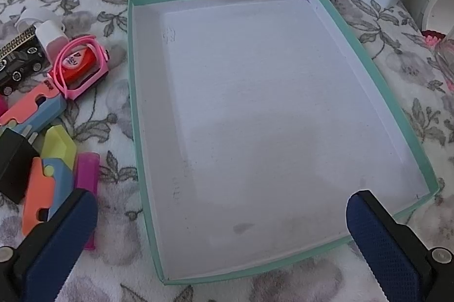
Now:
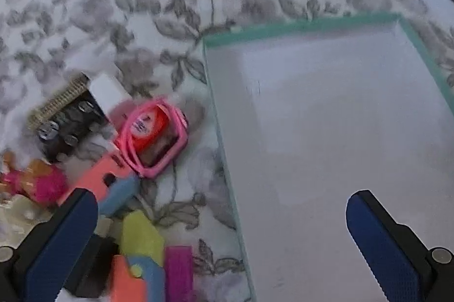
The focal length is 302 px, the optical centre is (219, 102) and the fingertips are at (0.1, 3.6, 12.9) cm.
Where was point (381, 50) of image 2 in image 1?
[294, 12]
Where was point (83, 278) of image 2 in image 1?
[1, 174]
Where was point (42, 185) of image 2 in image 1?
out of view
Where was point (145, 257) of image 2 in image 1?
[58, 160]
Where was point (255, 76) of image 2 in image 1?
[171, 28]
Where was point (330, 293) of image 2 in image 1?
[229, 209]
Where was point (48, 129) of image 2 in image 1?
out of view
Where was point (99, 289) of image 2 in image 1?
[20, 197]
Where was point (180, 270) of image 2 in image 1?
[87, 175]
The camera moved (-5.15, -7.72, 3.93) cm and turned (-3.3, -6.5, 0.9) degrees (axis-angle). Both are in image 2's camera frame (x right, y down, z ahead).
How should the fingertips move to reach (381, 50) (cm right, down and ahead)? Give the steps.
In image 1: (294, 12)
Lens distortion: large, but it mostly cancels out here
Without the rotation = (294, 12) rotated by (3.3, 6.5, -0.9) degrees = (332, -12)
Shift in y = -12 - 50 = -62 px
Pixels from centre = -12 - 102 = -114 px
Depth = (focal length * move down - pixels from centre * move ahead) / shift = (302 * (-7.72) - (-114) * 3.93) / (-62) = (-2331.44 - (-448.02)) / (-62) = -1883.42 / (-62) = 30.4 cm
Right of the camera: about 18.5 cm
Down from the camera: about -6.0 cm
From the fingertips = (right, down, depth) - fingertips = (18.5, -6.0, 30.4) - (0.1, 3.6, 12.9) = (18.4, -9.6, 17.5) cm
Between the fingers? no
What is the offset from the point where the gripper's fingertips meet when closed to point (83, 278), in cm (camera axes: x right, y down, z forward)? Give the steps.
In image 1: (1, 174)
Lens distortion: too large to triangulate
Depth: about 16.6 cm
Right of the camera: about -9.4 cm
Down from the camera: about 12.1 cm
From the fingertips = (right, down, depth) - fingertips = (-9.4, 12.1, 16.6) - (0.1, 3.6, 12.9) = (-9.5, 8.5, 3.7) cm
Between the fingers? no
